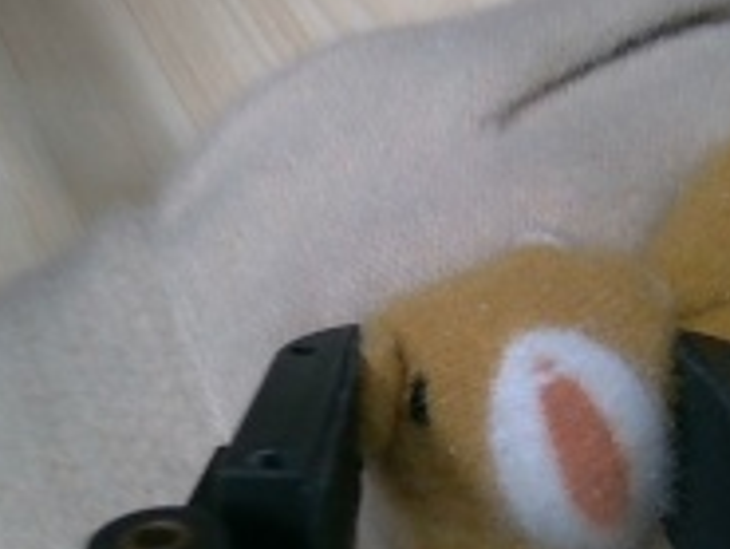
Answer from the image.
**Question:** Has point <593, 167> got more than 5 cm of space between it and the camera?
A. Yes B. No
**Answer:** A

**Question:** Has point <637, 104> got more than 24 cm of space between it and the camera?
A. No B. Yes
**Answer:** A

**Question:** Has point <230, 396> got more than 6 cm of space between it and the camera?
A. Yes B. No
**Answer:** A

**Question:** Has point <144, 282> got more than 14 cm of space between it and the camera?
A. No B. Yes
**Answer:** A

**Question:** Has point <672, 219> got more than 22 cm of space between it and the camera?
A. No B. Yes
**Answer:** A

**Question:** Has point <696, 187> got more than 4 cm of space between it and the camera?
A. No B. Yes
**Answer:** B

